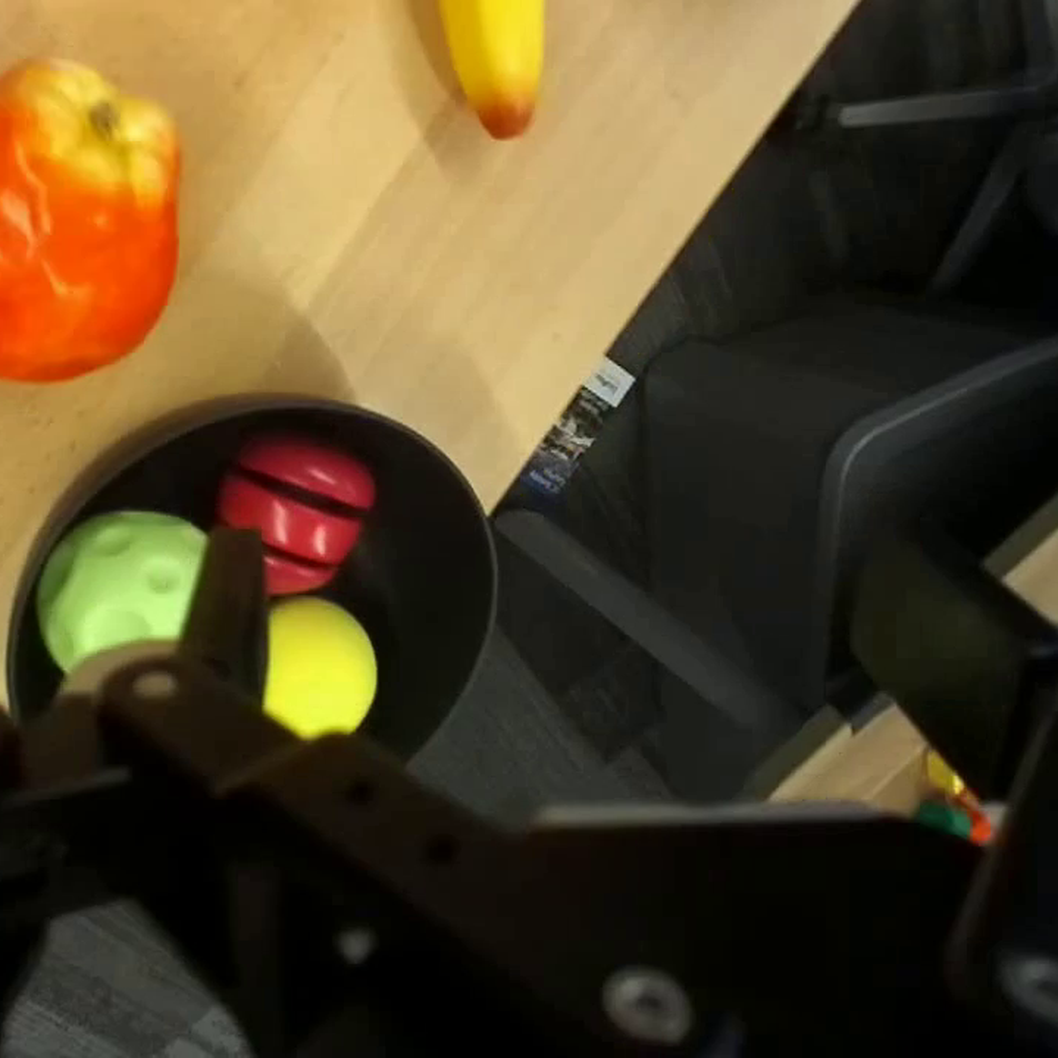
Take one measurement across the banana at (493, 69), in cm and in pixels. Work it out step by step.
True span: about 2.9 cm
Endpoints: (456, 69), (541, 69)
Span in pixels = 541 - 456 = 85 px
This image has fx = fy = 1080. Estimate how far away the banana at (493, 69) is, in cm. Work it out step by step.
Distance from the camera = focal length * true span / span in pixels = 1080 * 2.9 / 85 = 36.8 cm
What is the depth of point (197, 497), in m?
0.401
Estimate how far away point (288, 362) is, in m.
0.393
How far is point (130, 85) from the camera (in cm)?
33.6
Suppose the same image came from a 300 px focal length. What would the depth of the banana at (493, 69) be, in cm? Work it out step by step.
Distance from the camera = focal length * true span / span in pixels = 300 * 2.9 / 85 = 10.2 cm
